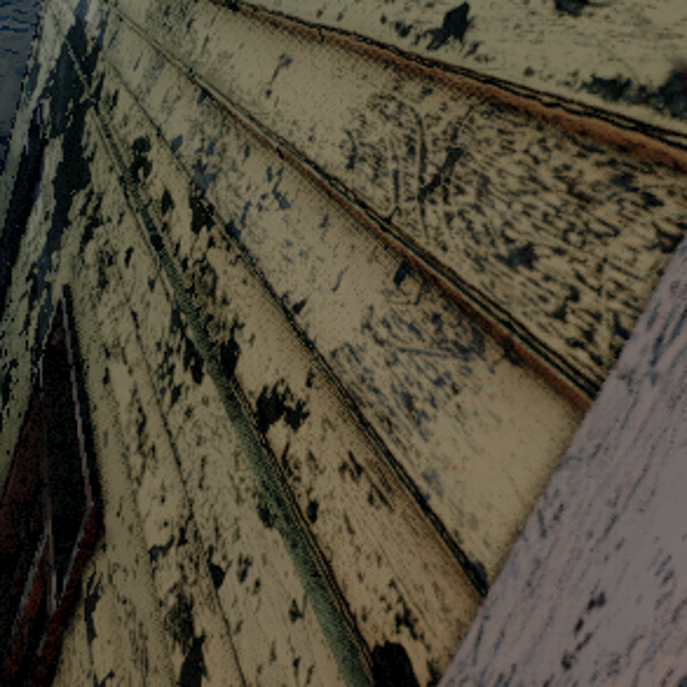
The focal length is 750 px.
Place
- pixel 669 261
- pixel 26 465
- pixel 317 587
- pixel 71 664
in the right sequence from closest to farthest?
pixel 669 261 → pixel 317 587 → pixel 71 664 → pixel 26 465

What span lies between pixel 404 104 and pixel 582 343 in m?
0.48

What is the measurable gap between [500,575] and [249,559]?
55cm

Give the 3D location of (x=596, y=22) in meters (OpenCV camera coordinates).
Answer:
(0.24, -0.31, 0.72)

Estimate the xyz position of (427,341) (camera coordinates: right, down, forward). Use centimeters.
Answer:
(9, -1, 88)

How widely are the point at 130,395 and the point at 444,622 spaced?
1316mm

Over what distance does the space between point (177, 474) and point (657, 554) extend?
1.13 m

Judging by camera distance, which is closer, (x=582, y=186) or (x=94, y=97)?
(x=582, y=186)

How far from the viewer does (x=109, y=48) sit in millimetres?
3320

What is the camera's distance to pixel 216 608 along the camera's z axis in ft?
4.14

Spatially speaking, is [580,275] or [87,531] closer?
[580,275]

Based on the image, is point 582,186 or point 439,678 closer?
point 582,186

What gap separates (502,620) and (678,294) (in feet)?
1.02

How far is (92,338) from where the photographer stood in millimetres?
2481

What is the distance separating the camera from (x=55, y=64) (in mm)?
5742

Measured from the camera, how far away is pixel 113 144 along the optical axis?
281cm

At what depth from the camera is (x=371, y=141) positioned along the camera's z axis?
1.05 m

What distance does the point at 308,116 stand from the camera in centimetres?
125

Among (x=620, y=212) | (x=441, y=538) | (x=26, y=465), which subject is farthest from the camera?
(x=26, y=465)

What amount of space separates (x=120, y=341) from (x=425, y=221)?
4.72 ft

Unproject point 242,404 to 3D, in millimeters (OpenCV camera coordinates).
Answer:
(-180, 104, 1318)

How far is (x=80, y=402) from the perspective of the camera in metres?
2.31

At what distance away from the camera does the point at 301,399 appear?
44.6 inches
